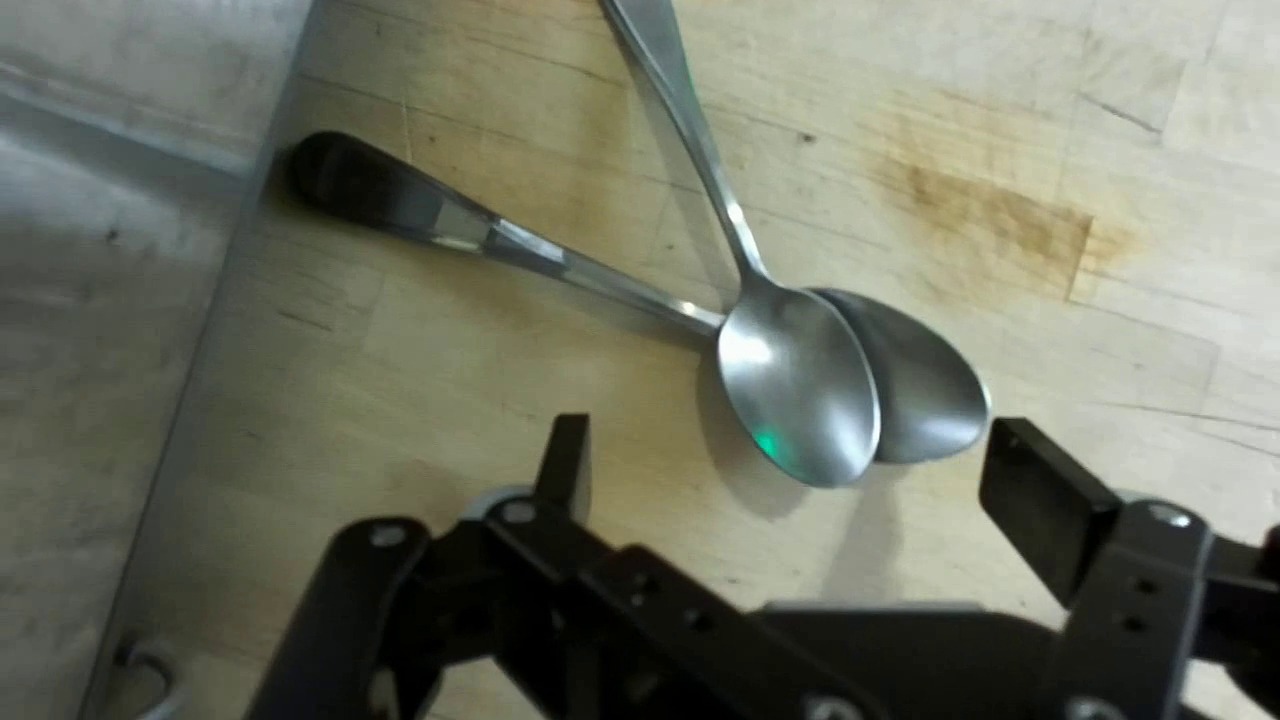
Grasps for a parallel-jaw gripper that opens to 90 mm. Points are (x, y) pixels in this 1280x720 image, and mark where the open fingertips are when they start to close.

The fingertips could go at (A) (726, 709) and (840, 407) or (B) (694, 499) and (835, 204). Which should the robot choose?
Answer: B

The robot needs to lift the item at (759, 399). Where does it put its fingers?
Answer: [[748, 496], [886, 258]]

